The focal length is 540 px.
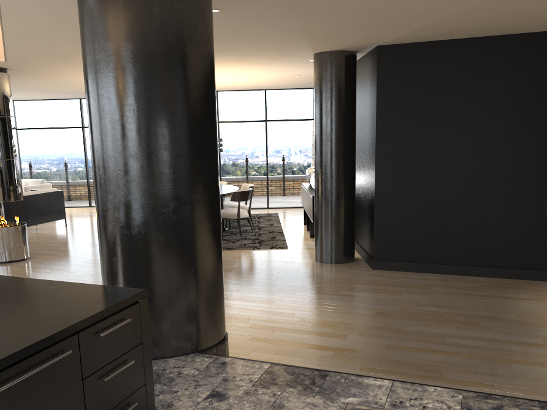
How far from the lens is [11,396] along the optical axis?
1.69 m

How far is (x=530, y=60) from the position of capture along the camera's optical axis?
19.9ft

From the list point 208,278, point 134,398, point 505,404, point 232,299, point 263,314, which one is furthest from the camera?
point 232,299

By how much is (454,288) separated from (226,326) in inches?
105

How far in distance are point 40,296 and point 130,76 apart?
5.39 ft

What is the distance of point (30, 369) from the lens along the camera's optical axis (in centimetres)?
177

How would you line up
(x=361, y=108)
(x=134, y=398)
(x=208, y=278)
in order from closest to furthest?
(x=134, y=398)
(x=208, y=278)
(x=361, y=108)

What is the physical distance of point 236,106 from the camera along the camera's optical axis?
41.3 ft

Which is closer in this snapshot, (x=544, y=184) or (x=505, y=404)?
(x=505, y=404)

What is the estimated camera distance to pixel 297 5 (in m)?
4.43

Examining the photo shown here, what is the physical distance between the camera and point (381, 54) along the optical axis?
6.61 metres

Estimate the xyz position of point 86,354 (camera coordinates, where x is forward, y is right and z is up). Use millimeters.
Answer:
(2032, -721, -576)

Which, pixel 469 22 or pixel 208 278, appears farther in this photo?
pixel 469 22

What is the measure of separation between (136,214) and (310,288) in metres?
3.05

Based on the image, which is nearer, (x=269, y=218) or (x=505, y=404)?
(x=505, y=404)

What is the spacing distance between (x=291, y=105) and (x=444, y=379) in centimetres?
950

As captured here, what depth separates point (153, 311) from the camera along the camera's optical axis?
12.0 ft

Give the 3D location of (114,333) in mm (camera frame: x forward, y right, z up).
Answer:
(2192, -659, -530)

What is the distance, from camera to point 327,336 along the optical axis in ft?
15.3

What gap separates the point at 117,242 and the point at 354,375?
5.83 feet

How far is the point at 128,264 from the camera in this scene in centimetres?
359

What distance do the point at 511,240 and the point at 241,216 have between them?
451cm

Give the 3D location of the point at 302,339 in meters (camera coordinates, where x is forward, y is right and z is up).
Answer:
(4.59, 0.25, -1.16)
